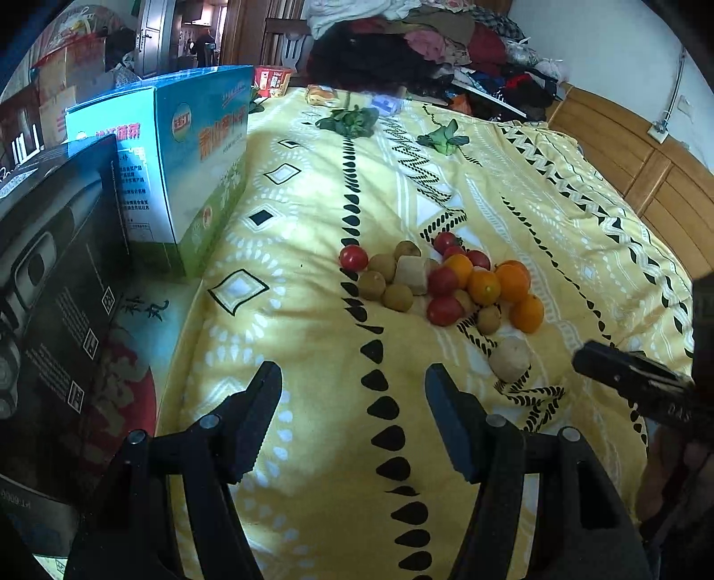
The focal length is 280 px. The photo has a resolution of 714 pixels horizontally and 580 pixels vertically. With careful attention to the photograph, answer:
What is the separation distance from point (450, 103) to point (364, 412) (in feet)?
4.771

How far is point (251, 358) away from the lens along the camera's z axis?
157 mm

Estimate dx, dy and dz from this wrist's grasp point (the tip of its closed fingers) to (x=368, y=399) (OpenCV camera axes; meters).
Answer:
(0.007, 0.023, 0.018)

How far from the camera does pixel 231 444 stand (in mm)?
63

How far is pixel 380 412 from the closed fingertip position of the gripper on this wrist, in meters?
0.036

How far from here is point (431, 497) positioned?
11.7 centimetres

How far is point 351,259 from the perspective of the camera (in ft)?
0.755

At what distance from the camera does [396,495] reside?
0.382 ft

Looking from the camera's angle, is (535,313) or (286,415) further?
(535,313)

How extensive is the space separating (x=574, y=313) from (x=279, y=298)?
1.061 feet

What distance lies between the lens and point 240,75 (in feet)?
0.528

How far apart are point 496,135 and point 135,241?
1.090 m

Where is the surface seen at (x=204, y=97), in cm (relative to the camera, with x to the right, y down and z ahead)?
(-9.8, -12.8, 12.1)

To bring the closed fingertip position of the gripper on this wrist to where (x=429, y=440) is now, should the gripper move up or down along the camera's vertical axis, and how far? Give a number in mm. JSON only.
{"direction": "down", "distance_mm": 49}

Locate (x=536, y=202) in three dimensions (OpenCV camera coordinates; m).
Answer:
(0.390, -0.205, 0.477)

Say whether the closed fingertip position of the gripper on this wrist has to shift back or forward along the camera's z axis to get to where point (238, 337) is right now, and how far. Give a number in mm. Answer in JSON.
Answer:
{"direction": "forward", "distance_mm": 34}

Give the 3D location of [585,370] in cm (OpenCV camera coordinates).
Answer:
(16.4, 5.2, 14.0)

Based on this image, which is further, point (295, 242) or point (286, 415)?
point (295, 242)

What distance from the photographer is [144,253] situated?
0.463ft

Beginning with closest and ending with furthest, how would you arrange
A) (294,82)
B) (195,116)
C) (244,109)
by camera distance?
(195,116), (244,109), (294,82)

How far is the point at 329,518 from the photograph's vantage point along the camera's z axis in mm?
104

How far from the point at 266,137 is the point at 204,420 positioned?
42.5 cm

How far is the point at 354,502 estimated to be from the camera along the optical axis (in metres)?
0.112

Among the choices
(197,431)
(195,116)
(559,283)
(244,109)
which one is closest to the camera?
(197,431)

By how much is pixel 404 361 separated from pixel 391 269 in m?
0.090

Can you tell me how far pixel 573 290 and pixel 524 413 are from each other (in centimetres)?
21.9

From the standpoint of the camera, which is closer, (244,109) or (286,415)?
(286,415)
